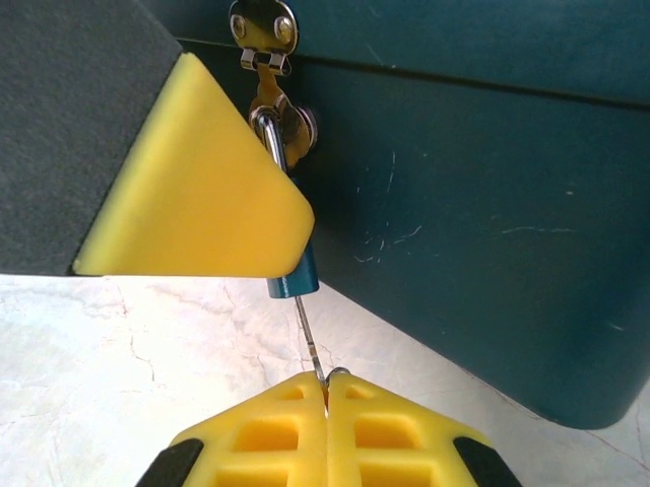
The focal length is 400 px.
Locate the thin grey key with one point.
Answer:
(310, 340)

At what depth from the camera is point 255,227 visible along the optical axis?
0.072 metres

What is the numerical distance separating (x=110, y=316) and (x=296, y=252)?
0.185 metres

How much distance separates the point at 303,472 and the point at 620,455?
4.27 inches

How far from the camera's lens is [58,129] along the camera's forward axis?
51mm

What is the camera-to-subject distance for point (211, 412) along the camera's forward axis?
6.57 inches

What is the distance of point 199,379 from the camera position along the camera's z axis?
0.178 meters

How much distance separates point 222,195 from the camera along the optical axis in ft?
0.211

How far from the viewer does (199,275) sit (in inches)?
2.60

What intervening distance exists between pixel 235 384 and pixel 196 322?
0.043 meters

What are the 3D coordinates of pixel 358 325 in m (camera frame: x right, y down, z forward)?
(0.016, 0.033, 0.166)

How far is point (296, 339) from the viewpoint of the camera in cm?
17.2

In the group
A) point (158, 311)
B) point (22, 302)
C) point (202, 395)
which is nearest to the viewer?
point (202, 395)

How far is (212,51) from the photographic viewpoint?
9.9cm

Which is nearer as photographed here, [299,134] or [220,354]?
[299,134]

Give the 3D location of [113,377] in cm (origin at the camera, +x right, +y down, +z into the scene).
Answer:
(-10.3, 6.6, 19.7)

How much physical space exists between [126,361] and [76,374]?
32 millimetres

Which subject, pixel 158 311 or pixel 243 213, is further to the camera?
pixel 158 311
